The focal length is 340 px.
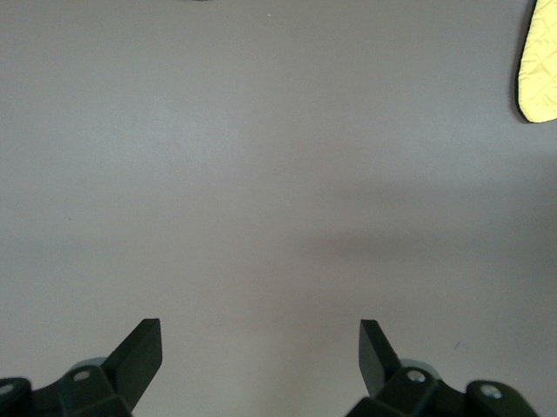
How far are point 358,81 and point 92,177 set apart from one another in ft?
1.59

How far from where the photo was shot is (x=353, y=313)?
2.055 ft

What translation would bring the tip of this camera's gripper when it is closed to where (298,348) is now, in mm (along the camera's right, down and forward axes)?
(44, 197, 472)

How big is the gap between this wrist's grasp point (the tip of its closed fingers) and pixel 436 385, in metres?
0.09

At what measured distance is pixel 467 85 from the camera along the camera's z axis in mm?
566

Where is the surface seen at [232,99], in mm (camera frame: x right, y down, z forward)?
(-81, -190, 566)

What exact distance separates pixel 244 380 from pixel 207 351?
0.09 metres

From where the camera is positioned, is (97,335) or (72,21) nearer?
(72,21)

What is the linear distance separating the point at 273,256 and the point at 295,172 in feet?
0.51

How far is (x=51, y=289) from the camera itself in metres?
0.62

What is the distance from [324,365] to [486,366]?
31.5cm

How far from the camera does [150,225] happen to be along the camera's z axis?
23.55 inches

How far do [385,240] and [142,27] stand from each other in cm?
54.9

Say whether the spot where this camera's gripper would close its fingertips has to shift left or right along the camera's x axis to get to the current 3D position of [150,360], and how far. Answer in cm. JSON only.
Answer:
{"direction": "left", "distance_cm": 4.4}

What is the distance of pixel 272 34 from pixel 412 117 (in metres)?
0.27

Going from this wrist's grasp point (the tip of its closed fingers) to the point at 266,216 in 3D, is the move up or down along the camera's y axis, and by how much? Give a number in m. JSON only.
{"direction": "up", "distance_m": 0.054}

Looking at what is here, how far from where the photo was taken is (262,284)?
2.021 ft

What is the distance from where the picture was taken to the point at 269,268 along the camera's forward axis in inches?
24.06

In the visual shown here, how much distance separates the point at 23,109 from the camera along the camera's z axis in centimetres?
56.6

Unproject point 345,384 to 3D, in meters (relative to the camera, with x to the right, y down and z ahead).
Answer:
(0.125, 0.334, 0.649)

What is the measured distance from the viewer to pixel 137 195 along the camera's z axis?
0.59 metres

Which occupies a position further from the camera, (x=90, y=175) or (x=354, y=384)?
(x=354, y=384)

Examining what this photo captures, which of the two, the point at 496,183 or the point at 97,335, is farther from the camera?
the point at 97,335

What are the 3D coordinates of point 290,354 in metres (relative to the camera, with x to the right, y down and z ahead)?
(0.017, 0.271, 0.638)

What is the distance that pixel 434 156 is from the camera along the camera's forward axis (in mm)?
583
